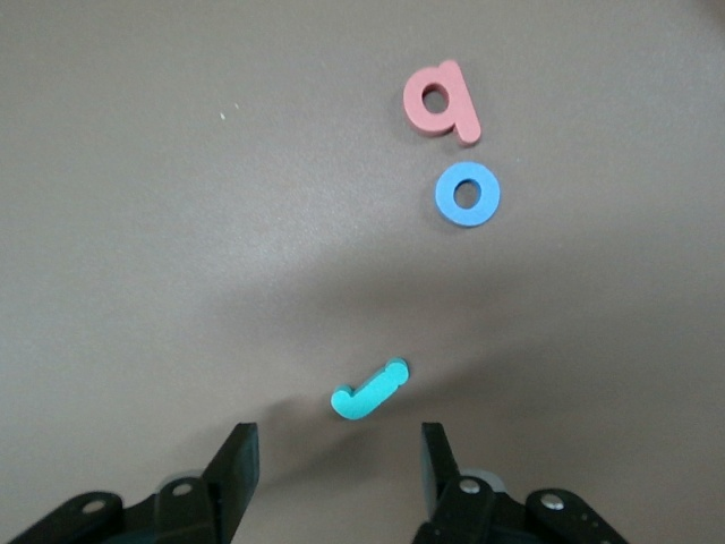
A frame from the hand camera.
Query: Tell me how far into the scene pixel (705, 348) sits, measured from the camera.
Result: approximately 7 inches
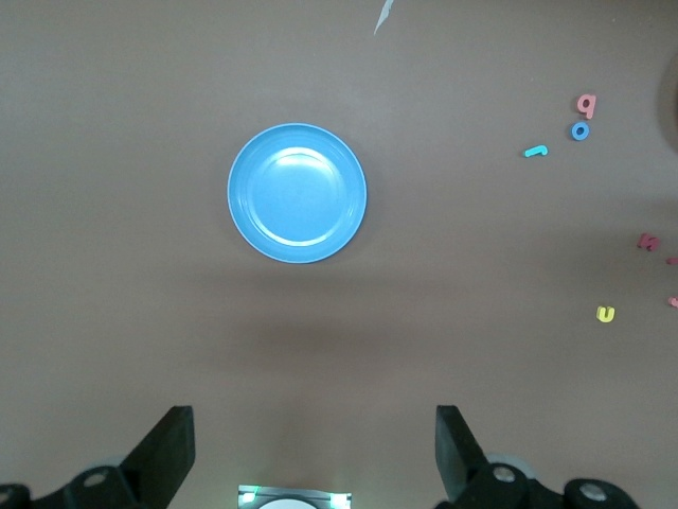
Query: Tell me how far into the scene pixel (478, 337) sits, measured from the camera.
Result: approximately 26 inches
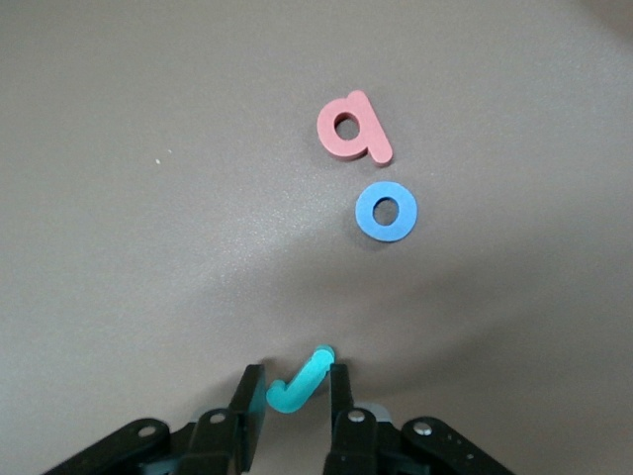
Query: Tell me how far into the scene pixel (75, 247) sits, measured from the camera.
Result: approximately 7 inches
